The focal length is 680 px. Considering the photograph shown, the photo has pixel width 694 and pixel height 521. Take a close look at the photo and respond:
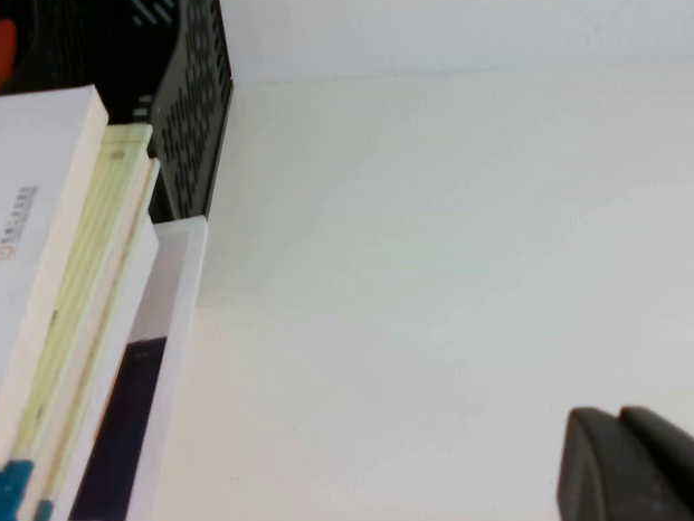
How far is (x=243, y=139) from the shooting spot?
0.50 meters

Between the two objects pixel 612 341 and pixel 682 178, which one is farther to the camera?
pixel 682 178

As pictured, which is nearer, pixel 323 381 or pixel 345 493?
pixel 345 493

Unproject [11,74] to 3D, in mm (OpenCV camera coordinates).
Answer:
(-183, -102, 375)

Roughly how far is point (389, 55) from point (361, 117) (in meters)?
0.08

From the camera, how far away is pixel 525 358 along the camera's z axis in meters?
0.33

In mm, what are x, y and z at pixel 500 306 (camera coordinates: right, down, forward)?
(80, 24, 356)

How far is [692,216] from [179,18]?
0.32 metres

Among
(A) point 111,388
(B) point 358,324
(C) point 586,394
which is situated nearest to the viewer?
(A) point 111,388

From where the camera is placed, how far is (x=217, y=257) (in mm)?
397

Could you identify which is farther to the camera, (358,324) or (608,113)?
(608,113)

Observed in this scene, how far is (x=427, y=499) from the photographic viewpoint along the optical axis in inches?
10.75

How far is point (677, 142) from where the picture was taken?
47.1cm

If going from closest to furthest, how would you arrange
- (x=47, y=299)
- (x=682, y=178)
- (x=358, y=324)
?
(x=47, y=299) → (x=358, y=324) → (x=682, y=178)

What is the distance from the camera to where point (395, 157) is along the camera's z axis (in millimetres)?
473

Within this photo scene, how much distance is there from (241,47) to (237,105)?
0.05 meters

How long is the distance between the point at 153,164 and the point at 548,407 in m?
0.21

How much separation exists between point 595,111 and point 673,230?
5.68 inches

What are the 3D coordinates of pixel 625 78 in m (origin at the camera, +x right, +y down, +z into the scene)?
(0.220, -0.144, 0.545)

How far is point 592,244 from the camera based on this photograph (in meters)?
0.39

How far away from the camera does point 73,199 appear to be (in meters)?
0.24

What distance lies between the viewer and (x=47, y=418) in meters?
0.18

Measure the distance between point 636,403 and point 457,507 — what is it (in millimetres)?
99
